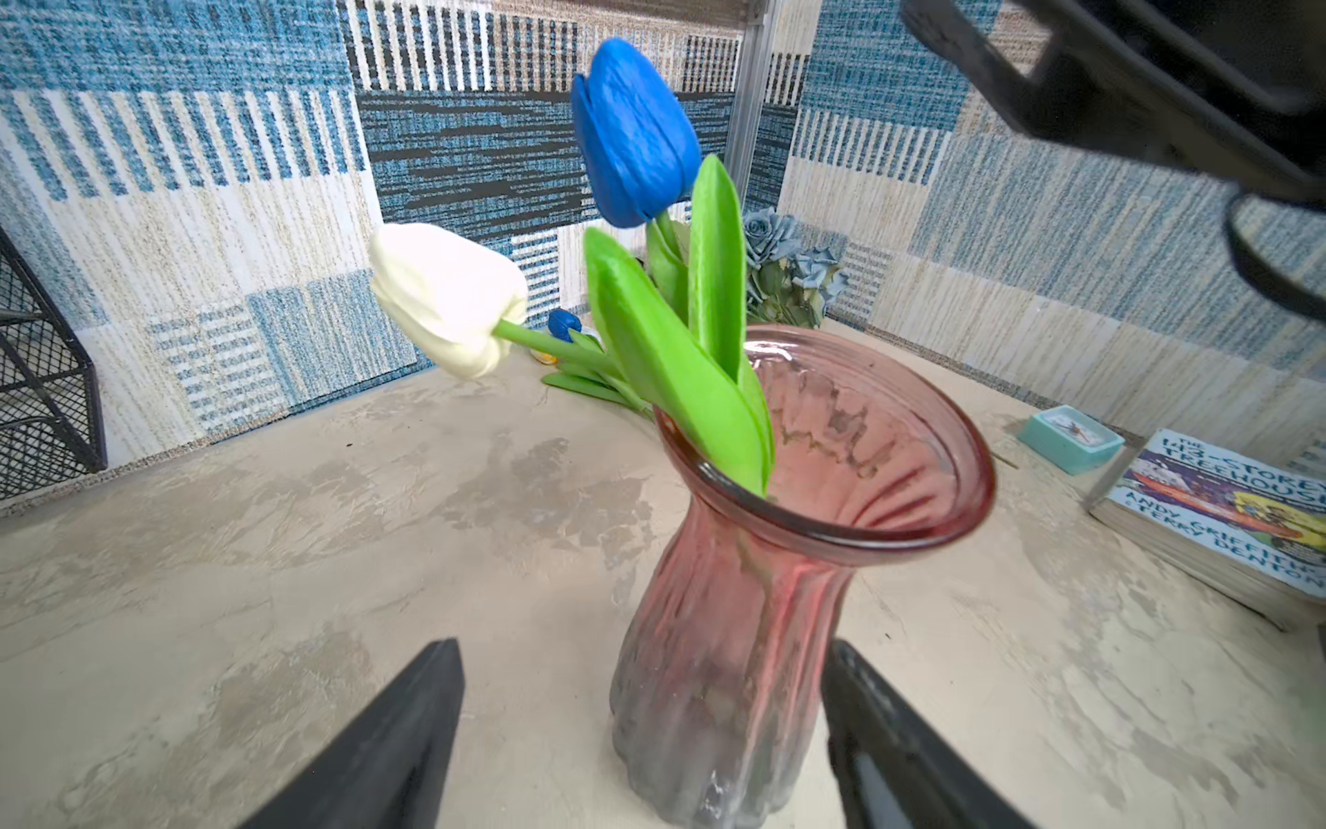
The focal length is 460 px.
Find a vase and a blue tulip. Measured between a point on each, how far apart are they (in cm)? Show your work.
Vase: pixel (881, 485), depth ~ 15.5 cm
Blue tulip: pixel (637, 139), depth ~ 12.7 cm
Difference across the image ~ 12.4 cm
Depth difference = 15.5 - 12.7 = 2.8 cm
Distance = sqrt(difference across the image**2 + depth difference**2) = sqrt(12.4**2 + 2.8**2) = 12.7 cm
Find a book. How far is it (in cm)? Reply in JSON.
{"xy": [1181, 502], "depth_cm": 41.2}
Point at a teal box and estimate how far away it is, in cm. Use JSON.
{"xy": [1061, 433], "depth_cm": 47.3}
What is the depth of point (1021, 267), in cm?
57.5
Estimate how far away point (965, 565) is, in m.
0.371
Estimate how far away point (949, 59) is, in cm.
17.4
